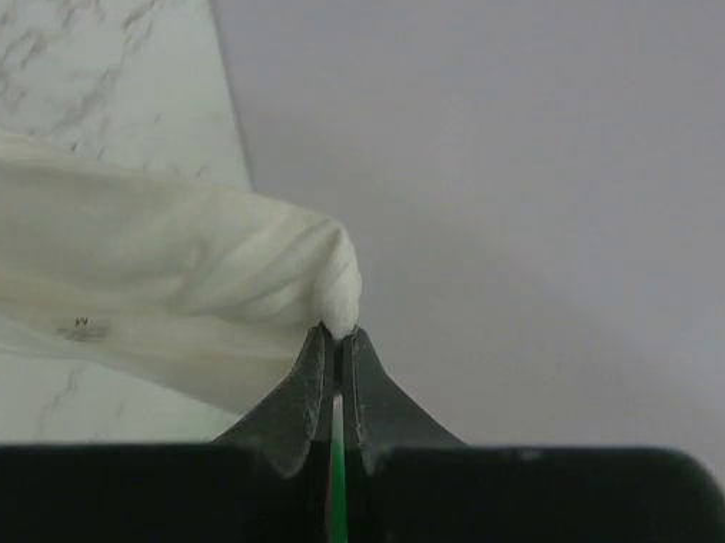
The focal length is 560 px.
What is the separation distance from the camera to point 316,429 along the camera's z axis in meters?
0.08

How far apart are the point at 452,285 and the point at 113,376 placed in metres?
0.30

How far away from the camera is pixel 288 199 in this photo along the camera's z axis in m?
0.56

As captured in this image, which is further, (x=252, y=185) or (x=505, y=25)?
(x=252, y=185)

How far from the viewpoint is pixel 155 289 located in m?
0.22

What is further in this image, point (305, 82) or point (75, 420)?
point (305, 82)

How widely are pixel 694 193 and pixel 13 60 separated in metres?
0.47

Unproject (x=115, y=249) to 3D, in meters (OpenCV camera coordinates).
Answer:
(-0.096, -0.009, 0.213)

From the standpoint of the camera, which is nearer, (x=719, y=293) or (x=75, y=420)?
(x=719, y=293)

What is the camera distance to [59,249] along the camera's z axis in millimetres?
215

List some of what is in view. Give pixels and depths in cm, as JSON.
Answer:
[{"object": "cream t-shirt", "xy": [135, 275], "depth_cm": 21.8}]

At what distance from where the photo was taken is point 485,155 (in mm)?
436

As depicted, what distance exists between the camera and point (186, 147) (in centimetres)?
50.3

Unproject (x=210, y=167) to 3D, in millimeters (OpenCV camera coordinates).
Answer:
(-146, -100, 532)

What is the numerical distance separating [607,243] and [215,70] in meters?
0.38

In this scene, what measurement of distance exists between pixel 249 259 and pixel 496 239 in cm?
30.1

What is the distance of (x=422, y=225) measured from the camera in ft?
1.62

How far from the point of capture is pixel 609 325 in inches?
17.54
